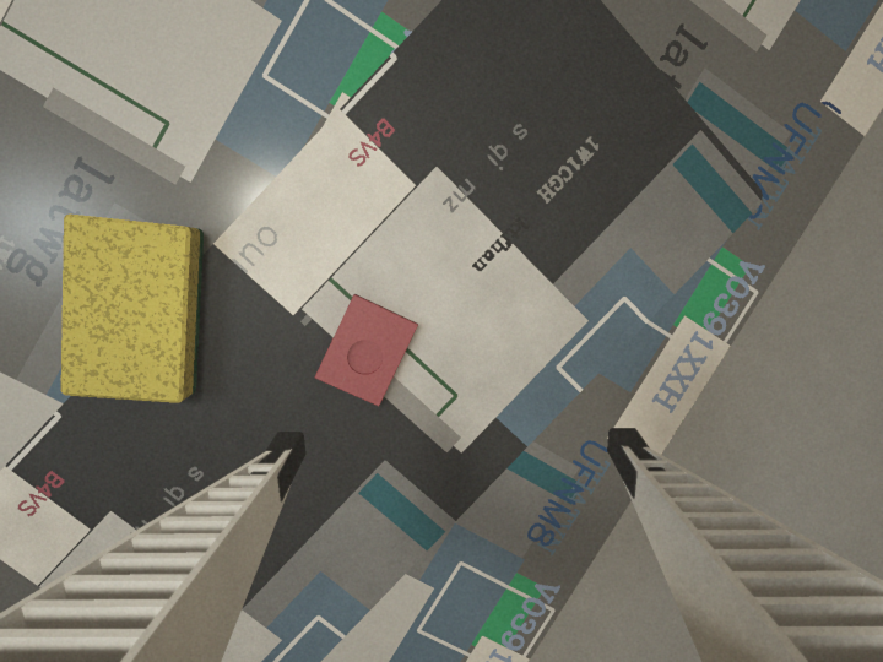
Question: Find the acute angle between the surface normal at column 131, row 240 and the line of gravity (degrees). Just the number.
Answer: 0

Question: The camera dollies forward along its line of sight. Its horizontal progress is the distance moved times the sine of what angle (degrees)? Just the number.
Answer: 10

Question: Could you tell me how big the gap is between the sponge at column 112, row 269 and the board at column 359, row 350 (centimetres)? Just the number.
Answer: 8

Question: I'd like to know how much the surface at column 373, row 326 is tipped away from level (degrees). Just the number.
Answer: 0

